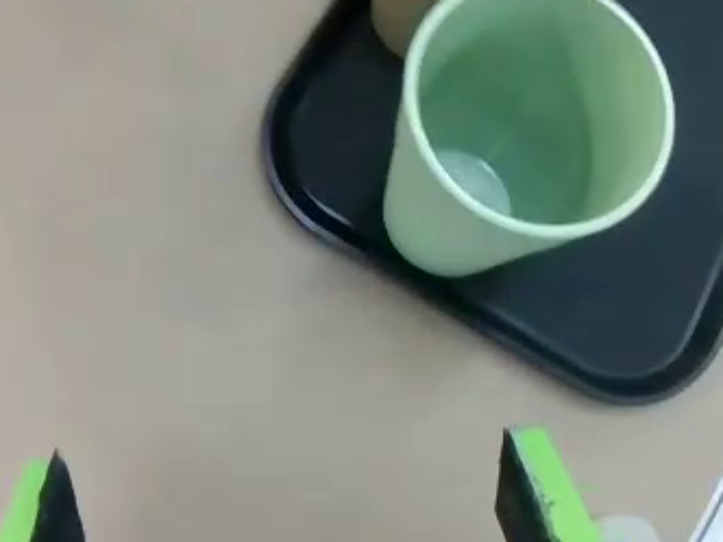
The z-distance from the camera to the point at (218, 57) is 0.39 metres.
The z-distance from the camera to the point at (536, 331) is 0.38 metres.
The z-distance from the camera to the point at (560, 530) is 0.11 metres.
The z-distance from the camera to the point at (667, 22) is 0.42 metres.
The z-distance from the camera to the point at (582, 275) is 0.39 metres.
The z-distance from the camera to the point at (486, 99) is 0.33 metres.
